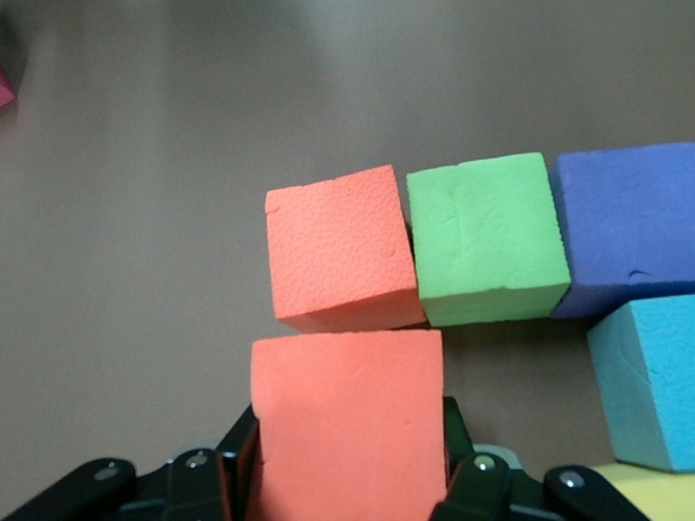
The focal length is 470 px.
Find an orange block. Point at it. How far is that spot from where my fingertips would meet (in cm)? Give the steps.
Where the fingertips would meet: at (354, 434), depth ≈ 16.4 cm
Orange block: at (339, 245), depth ≈ 19.8 cm
Forward = object depth - fingertip depth = 19.8 - 16.4 = 3.4 cm
Right of the fingertips ≈ -0.9 cm
Down from the fingertips ≈ -6.7 cm
Total distance = √(forward² + right² + down²) = √(3.4² + (-0.9)² + (-6.7)²) = 7.6 cm
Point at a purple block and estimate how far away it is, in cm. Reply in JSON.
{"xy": [642, 233], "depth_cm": 18.7}
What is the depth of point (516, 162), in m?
0.202
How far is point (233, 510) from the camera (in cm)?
12.0
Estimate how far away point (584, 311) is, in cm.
21.9
